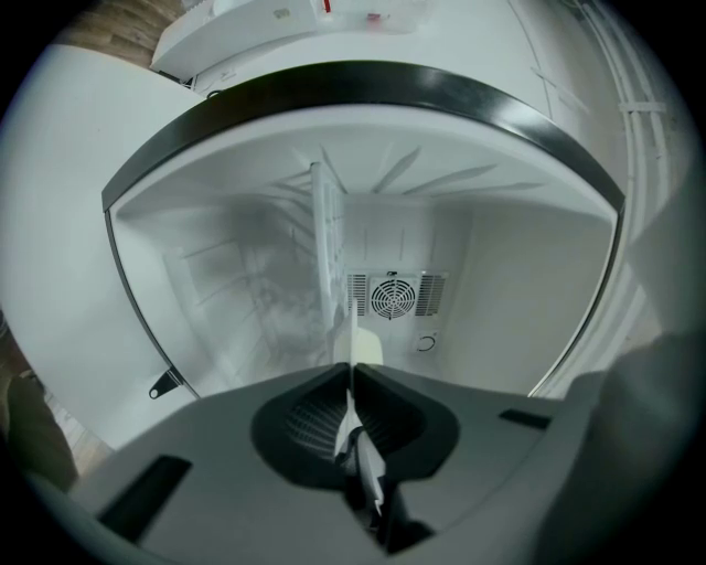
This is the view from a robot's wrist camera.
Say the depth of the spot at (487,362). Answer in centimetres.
20.1 cm
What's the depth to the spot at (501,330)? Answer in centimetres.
18.1 cm
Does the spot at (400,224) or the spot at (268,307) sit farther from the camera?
the spot at (268,307)
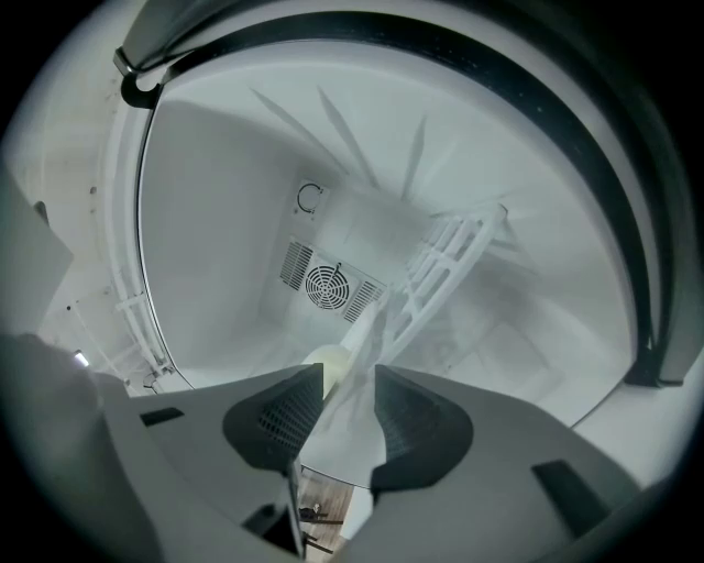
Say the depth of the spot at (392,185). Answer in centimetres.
13.9 cm
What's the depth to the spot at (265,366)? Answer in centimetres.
28.2 cm
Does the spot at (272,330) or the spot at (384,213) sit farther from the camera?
the spot at (272,330)
